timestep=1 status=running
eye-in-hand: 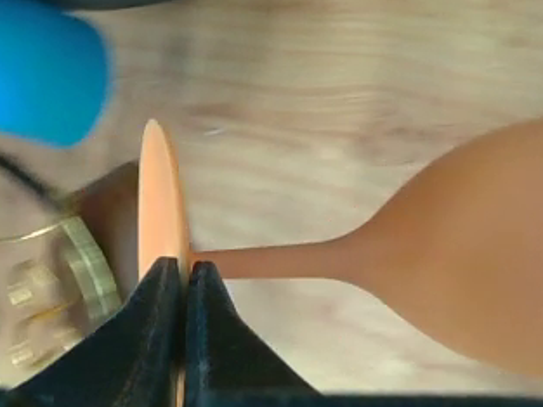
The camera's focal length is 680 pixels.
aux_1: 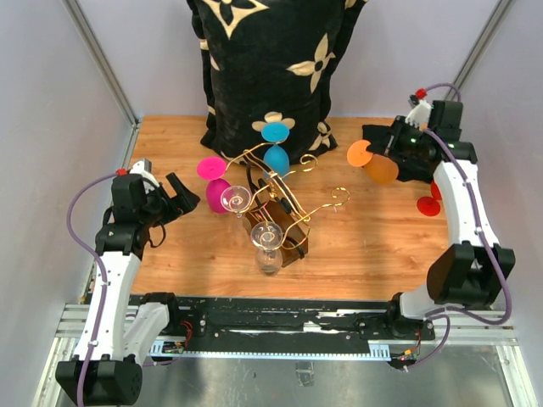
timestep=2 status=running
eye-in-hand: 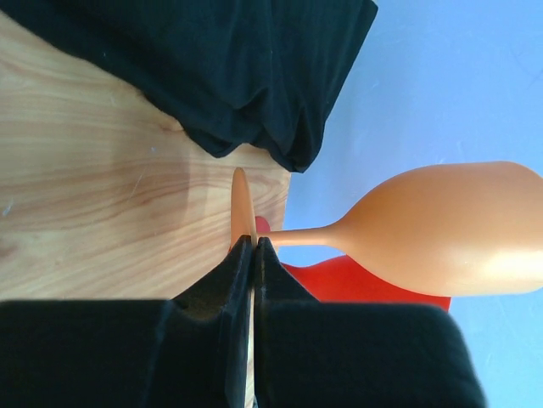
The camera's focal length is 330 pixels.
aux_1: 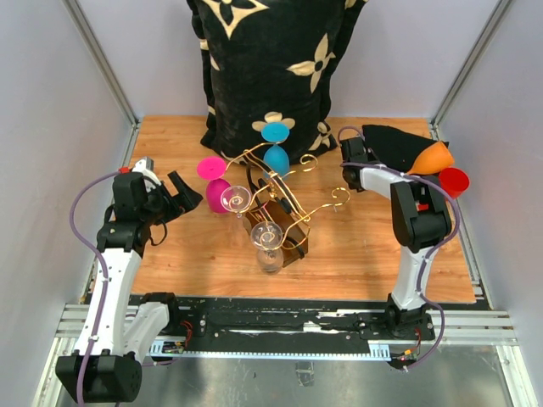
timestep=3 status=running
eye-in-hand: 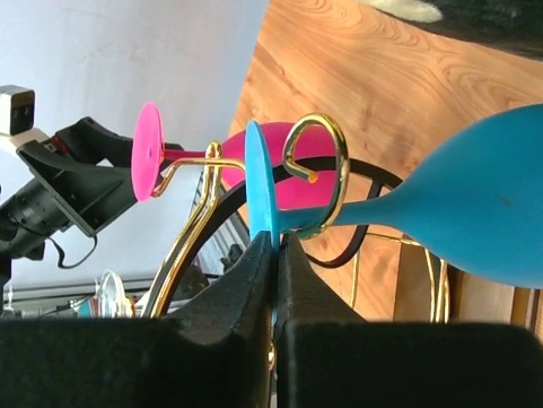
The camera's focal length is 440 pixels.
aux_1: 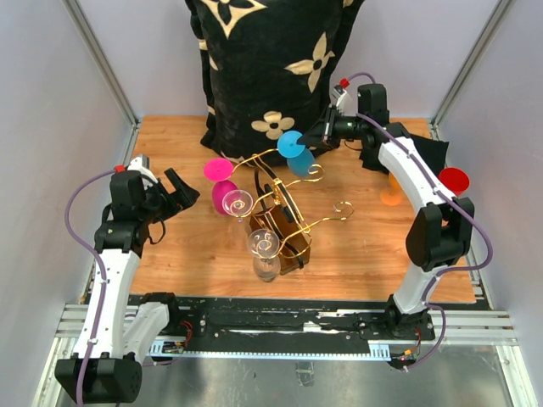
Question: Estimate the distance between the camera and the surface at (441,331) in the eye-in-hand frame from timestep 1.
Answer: Around 17.7 cm.

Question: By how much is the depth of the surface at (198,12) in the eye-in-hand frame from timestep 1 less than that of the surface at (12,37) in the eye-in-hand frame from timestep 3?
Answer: 16.5 cm.

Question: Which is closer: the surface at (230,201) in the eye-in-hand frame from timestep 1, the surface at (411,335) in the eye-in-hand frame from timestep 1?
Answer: The surface at (411,335) in the eye-in-hand frame from timestep 1.

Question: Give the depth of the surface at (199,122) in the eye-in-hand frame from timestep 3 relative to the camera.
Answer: Around 85.3 cm.

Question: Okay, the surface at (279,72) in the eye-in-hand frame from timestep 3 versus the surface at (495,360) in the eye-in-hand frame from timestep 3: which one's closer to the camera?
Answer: The surface at (495,360) in the eye-in-hand frame from timestep 3.

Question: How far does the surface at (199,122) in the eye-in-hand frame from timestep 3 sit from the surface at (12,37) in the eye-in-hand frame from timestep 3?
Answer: Around 32.7 cm.

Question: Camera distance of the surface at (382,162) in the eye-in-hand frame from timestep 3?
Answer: Around 48.0 cm.

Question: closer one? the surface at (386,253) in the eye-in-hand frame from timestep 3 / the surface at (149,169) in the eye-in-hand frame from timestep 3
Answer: The surface at (149,169) in the eye-in-hand frame from timestep 3.

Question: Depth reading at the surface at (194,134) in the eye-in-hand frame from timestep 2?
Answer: Around 20.3 cm.

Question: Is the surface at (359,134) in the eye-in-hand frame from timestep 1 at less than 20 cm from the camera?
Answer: No.

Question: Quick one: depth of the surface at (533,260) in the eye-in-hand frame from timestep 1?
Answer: Around 16.9 cm.

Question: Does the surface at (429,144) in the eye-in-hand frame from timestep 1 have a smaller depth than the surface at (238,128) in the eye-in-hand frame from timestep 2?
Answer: No.

